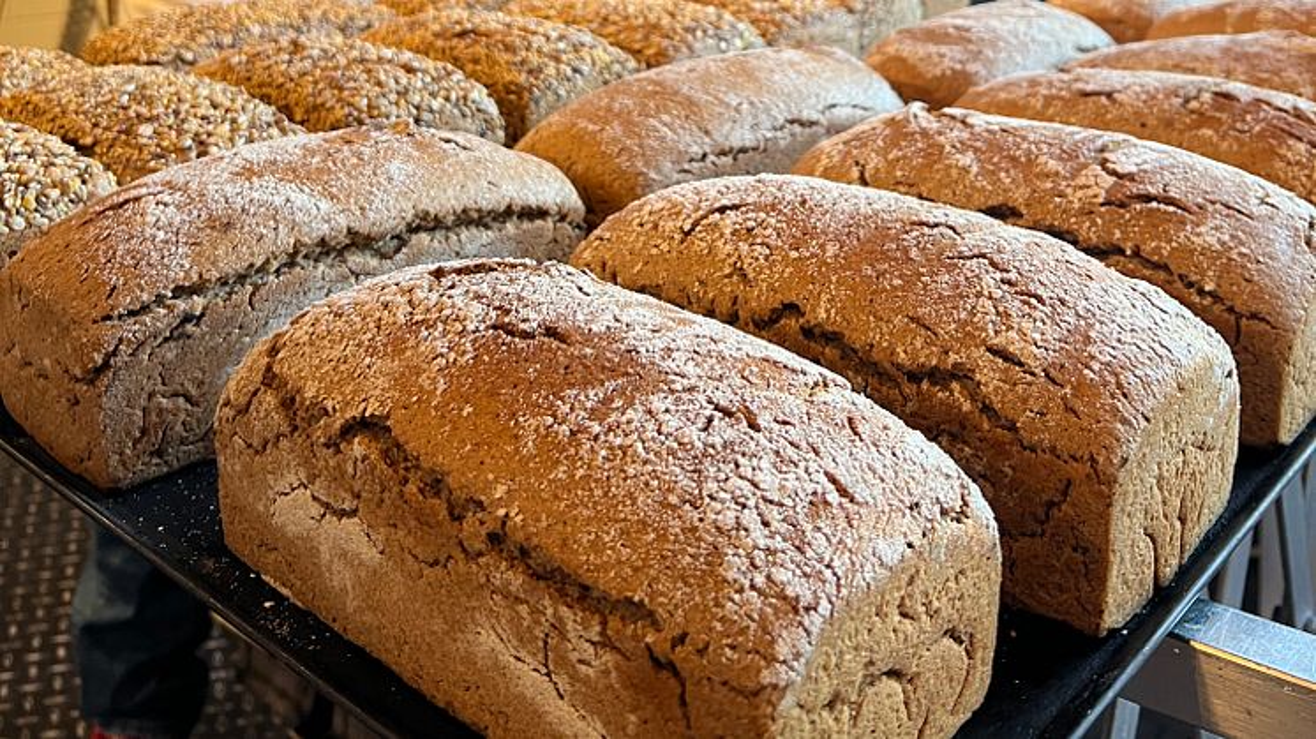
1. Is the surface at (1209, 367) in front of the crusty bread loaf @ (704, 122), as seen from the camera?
yep
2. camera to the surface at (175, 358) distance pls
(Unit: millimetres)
~809mm
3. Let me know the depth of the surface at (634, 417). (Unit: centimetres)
~67.5cm
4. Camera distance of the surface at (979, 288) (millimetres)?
~760mm
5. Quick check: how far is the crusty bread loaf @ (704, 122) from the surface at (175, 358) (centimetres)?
~33.6cm
